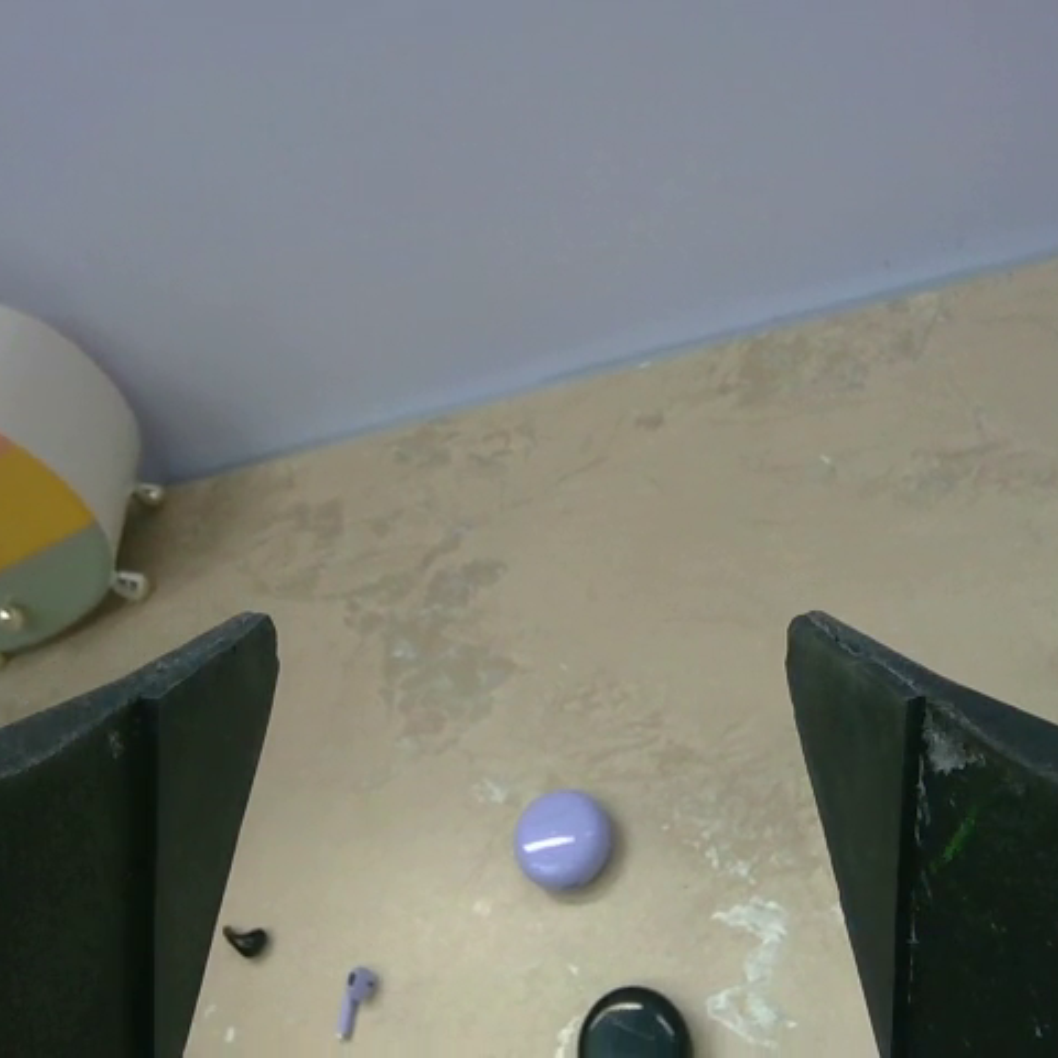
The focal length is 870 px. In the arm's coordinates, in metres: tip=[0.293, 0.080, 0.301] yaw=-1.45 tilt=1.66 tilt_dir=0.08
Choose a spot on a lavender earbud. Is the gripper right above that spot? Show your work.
Lavender earbud: pixel (362, 981)
Spot straight below the gripper: (826, 1051)
Offset right in the picture ~ -0.215 m
Offset up in the picture ~ 0.049 m
Picture right, in the arm's axes = (cos(yaw), sin(yaw)) = (cos(-1.45), sin(-1.45)) = (0.121, -0.993)
Picture up, in the arm's axes = (-sin(yaw), cos(yaw)) = (0.993, 0.121)
Move = offset right * picture right + offset up * picture up = -0.215 * (0.121, -0.993) + 0.049 * (0.993, 0.121) = (0.023, 0.219) m
Target = tip + move = (0.293, 0.080) + (0.023, 0.219) = (0.316, 0.299) m
Distance to move = sqrt(0.023**2 + 0.219**2) = 0.220 m
Lined up (within 0.02 m)? 0.220 >= 0.02, so no
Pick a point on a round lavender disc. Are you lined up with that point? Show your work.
Round lavender disc: pixel (563, 827)
Spot straight below the gripper: (826, 1051)
Offset right in the picture ~ -0.100 m
Offset up in the picture ~ 0.104 m
Picture right, in the arm's axes = (cos(yaw), sin(yaw)) = (cos(-1.45), sin(-1.45)) = (0.121, -0.993)
Picture up, in the arm's axes = (-sin(yaw), cos(yaw)) = (0.993, 0.121)
Move = offset right * picture right + offset up * picture up = -0.100 * (0.121, -0.993) + 0.104 * (0.993, 0.121) = (0.091, 0.112) m
Target = tip + move = (0.293, 0.080) + (0.091, 0.112) = (0.384, 0.192) m
Distance to move = sqrt(0.091**2 + 0.112**2) = 0.144 m
Lined up (within 0.02 m)? 0.144 >= 0.02, so no
